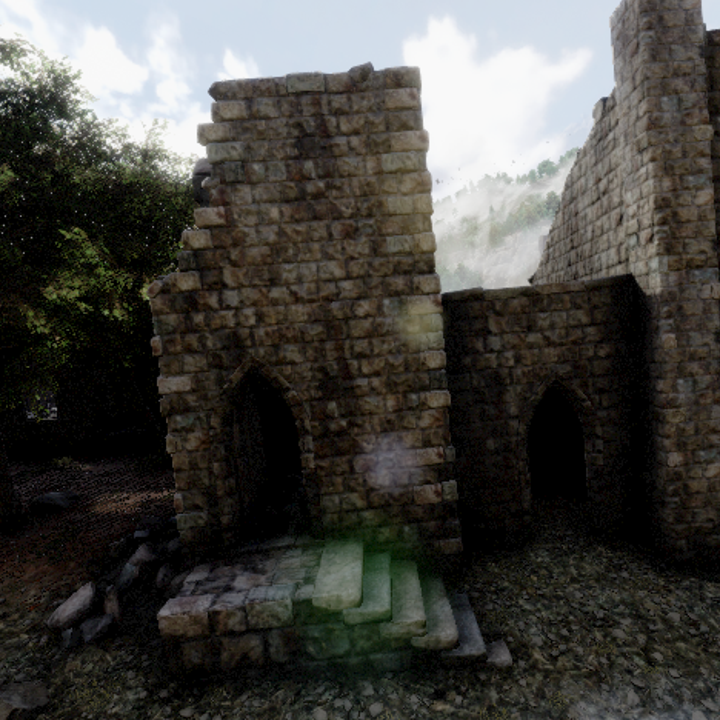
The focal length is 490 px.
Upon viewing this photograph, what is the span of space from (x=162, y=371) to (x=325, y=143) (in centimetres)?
581

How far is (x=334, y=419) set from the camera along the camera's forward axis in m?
10.7

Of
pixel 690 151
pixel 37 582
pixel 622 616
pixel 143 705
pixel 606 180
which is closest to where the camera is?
pixel 143 705

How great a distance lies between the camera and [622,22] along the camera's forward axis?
10736mm

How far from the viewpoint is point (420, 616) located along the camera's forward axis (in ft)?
27.8

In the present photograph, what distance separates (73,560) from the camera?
12.1 metres

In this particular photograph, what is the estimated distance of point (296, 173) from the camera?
10.5m

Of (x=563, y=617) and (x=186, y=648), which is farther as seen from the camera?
(x=563, y=617)

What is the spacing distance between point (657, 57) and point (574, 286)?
4.89m

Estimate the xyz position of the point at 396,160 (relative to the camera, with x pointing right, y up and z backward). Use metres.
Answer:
(0.80, 4.10, -10.35)

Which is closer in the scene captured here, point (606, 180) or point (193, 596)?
point (193, 596)

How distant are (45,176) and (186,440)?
20.1ft

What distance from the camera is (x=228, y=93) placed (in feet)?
34.5

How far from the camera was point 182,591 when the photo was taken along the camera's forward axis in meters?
9.34

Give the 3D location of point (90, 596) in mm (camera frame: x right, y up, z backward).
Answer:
(-5345, -4753, -10234)

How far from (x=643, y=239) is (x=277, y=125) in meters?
8.31

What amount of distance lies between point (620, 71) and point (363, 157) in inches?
249

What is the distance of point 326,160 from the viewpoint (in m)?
10.5

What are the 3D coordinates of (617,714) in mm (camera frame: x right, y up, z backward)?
(4134, -5683, -7249)

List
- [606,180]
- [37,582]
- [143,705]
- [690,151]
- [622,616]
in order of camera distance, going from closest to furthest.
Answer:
[143,705] < [622,616] < [690,151] < [37,582] < [606,180]

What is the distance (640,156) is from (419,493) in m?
8.87

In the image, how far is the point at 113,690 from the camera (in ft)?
28.0

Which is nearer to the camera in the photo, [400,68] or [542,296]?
[400,68]
